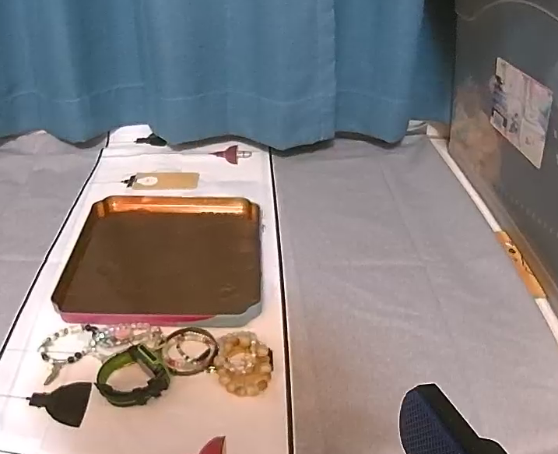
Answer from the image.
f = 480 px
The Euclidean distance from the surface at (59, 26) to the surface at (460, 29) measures 71.8 centimetres.
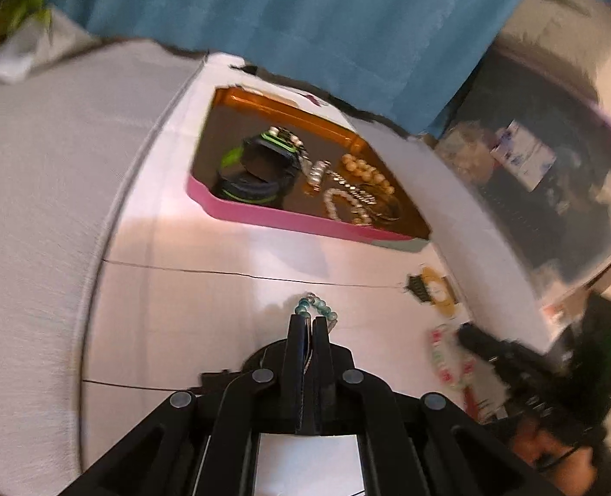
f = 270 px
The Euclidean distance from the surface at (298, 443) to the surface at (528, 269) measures 60.6 centimetres.
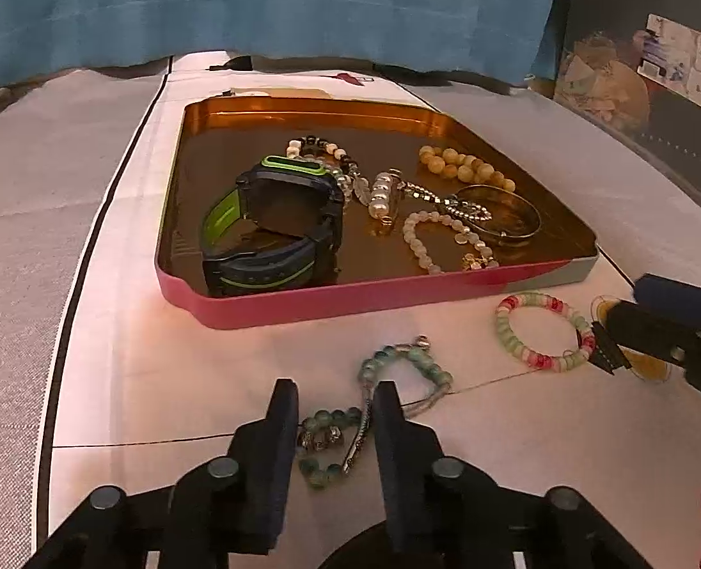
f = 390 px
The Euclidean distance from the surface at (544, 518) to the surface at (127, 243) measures 20.6 centimetres.
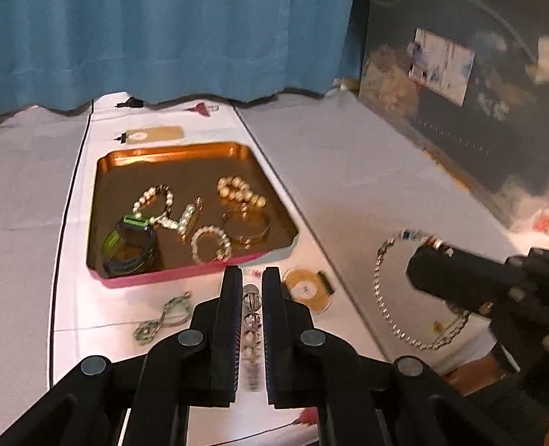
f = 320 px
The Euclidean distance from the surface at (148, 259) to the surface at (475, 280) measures 30.9 centimetres.
